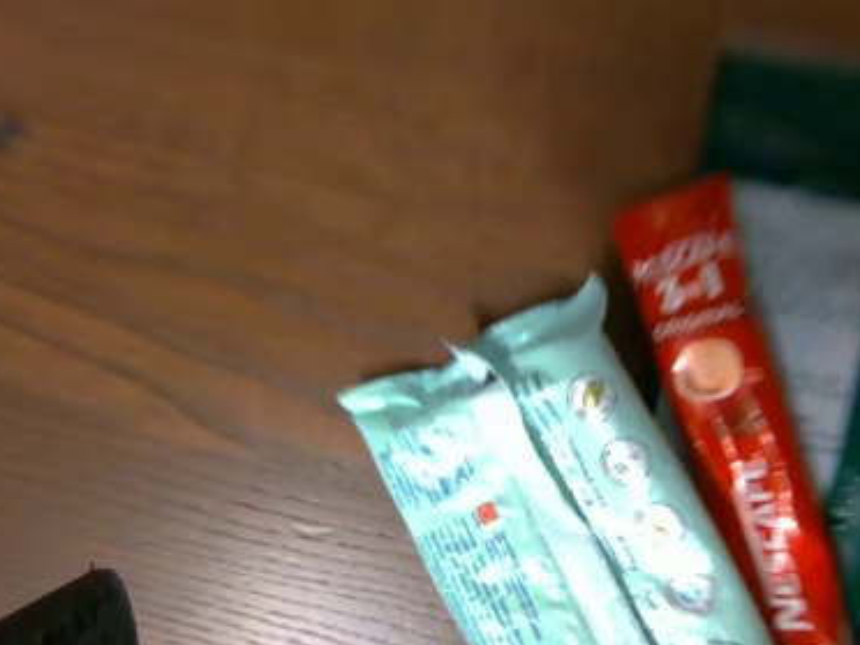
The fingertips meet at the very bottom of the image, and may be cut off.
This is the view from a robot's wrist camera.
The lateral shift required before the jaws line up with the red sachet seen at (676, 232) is 4.8 cm right.
